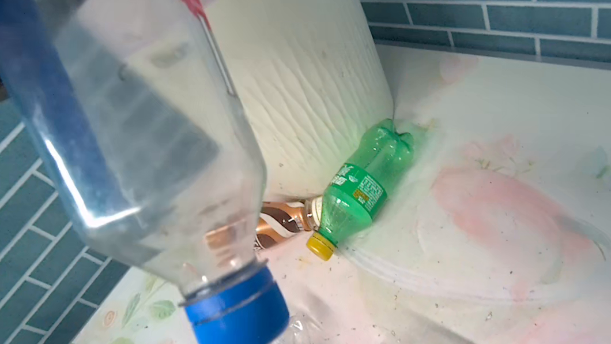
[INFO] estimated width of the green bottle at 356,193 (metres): 0.06
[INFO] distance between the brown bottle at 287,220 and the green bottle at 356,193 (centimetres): 10
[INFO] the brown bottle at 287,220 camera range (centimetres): 46
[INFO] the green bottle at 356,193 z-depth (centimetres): 41
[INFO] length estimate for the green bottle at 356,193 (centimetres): 15
